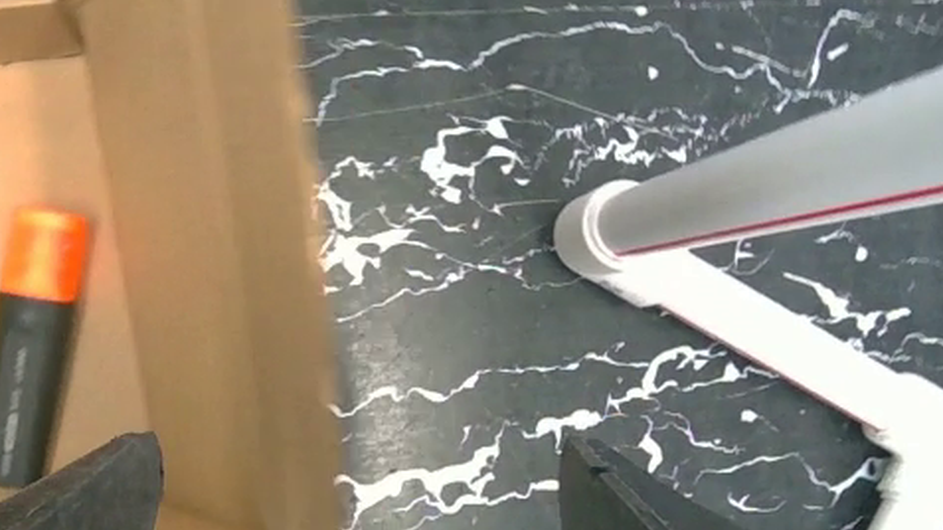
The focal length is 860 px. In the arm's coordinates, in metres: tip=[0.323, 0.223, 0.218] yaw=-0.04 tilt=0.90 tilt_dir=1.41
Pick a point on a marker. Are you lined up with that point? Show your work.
Marker: pixel (50, 234)
Where the gripper would land if lowered straight down: (298, 408)
Gap right in the picture ≈ -0.092 m
Gap up in the picture ≈ 0.065 m
Picture right, in the arm's axes = (cos(yaw), sin(yaw)) = (cos(-0.04), sin(-0.04)) = (0.999, -0.040)
Picture up, in the arm's axes = (-sin(yaw), cos(yaw)) = (0.040, 0.999)
Move = gap right · picture right + gap up · picture up = -0.092 · (0.999, -0.040) + 0.065 · (0.040, 0.999) = (-0.089, 0.069) m
New position = tip + move = (0.323, 0.223) + (-0.089, 0.069) = (0.234, 0.292) m
Length of the move = √((-0.089)² + 0.069²) = 0.113 m
Lined up (within 0.02 m)? 0.113 ≥ 0.02, so no
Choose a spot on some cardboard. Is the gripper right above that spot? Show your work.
Cardboard: pixel (121, 72)
Where the gripper would land if lowered straight down: (298, 408)
Gap right in the picture ≈ -0.058 m
Gap up in the picture ≈ 0.110 m
Picture right, in the arm's axes = (cos(yaw), sin(yaw)) = (cos(-0.04), sin(-0.04)) = (0.999, -0.040)
Picture up, in the arm's axes = (-sin(yaw), cos(yaw)) = (0.040, 0.999)
Move = gap right · picture right + gap up · picture up = -0.058 · (0.999, -0.040) + 0.110 · (0.040, 0.999) = (-0.054, 0.112) m
New position = tip + move = (0.323, 0.223) + (-0.054, 0.112) = (0.269, 0.335) m
Length of the move = √((-0.054)² + 0.112²) = 0.124 m
Lined up (within 0.02 m)? 0.124 ≥ 0.02, so no
